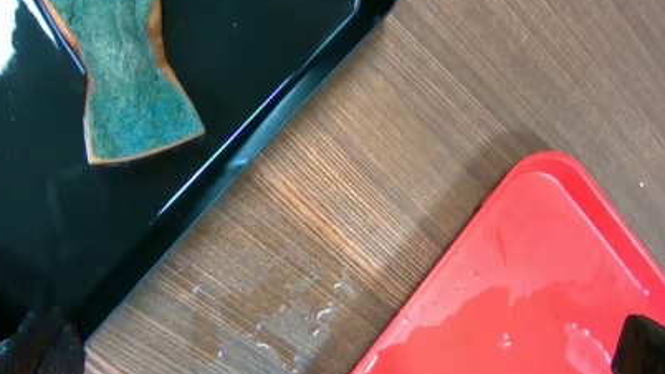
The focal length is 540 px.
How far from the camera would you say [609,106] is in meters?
0.400

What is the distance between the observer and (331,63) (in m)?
0.289

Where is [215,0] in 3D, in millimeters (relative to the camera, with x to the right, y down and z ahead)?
(-63, -101, 286)

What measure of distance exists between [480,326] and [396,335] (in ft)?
0.214

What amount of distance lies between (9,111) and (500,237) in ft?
0.985

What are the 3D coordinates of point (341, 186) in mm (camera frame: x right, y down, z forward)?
(6, -1, 325)

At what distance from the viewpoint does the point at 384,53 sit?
32.9 cm

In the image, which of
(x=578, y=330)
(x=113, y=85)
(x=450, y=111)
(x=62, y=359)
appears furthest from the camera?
(x=578, y=330)

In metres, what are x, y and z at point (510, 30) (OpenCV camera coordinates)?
(0.123, -0.108, 0.362)

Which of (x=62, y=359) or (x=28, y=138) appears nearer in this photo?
(x=62, y=359)

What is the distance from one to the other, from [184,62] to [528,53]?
23.4 centimetres

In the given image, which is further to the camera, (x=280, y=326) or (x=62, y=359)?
(x=280, y=326)

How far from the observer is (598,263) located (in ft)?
1.324

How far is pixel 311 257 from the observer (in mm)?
322

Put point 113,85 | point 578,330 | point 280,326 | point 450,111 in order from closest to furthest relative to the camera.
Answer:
1. point 113,85
2. point 280,326
3. point 450,111
4. point 578,330

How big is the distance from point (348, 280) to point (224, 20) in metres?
0.168

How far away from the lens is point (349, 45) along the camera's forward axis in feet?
0.946

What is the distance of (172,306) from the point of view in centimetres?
29.6

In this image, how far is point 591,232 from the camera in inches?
15.71

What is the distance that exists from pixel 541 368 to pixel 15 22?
39.3 cm

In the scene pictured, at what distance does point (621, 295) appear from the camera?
41.6 centimetres

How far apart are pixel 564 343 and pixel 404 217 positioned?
168 mm

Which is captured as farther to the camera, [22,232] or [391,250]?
[391,250]
